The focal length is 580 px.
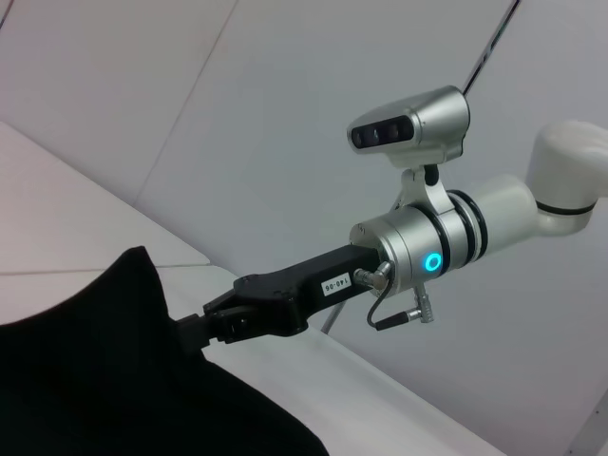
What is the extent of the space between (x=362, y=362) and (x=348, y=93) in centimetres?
38.1

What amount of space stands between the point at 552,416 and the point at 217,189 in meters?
0.56

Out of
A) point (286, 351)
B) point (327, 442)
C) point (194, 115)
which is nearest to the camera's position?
point (327, 442)

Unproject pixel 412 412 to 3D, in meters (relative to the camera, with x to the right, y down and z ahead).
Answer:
(0.142, 0.225, 0.721)

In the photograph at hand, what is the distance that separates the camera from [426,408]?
76.6 cm

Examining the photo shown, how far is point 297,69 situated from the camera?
84.2 cm

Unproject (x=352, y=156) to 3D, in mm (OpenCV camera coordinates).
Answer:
(79, -108, 827)

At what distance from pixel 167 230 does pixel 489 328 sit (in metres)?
0.49

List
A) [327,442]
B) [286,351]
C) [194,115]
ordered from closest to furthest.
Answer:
[327,442] < [286,351] < [194,115]

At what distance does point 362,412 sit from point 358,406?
0.046 feet

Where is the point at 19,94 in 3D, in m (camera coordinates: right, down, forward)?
(-0.462, -0.228, 0.973)

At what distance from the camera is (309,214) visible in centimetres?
84.7

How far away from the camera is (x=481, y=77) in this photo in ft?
2.53

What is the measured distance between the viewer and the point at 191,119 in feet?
2.92

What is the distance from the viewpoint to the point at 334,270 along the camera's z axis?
0.41 metres

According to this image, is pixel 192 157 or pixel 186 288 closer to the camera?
pixel 186 288

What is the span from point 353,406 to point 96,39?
69.1 cm

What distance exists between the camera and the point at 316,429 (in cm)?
53.1

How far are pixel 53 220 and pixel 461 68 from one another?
0.55m

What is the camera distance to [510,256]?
0.77 m

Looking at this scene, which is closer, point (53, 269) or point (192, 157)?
point (53, 269)

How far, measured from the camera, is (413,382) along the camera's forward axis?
0.81 m
